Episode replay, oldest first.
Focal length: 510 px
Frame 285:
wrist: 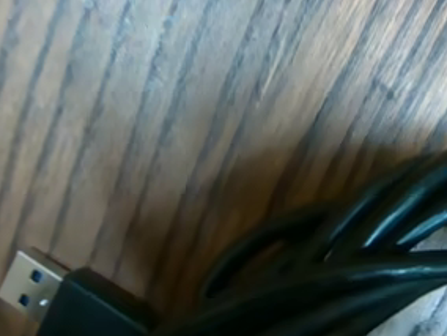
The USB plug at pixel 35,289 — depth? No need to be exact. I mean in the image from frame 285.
roughly 11 centimeters
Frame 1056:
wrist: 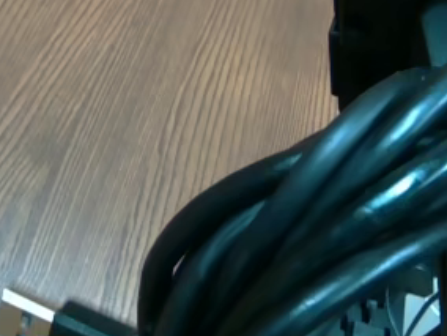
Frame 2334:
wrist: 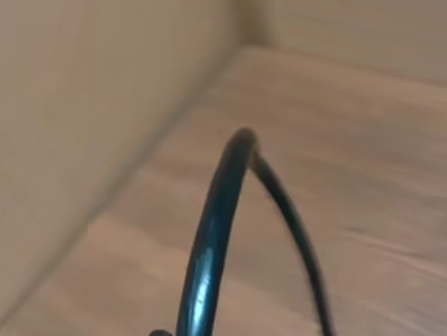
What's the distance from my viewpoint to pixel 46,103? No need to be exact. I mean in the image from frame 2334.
roughly 59 centimeters
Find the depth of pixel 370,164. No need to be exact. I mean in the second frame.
roughly 8 centimeters
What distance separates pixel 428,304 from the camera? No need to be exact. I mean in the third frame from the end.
roughly 11 centimeters
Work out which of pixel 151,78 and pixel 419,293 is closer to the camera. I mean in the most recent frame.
pixel 419,293
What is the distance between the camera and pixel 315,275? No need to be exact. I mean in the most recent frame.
roughly 54 centimeters
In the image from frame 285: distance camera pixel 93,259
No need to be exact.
roughly 11 centimeters
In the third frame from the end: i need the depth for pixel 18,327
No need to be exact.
roughly 11 centimeters
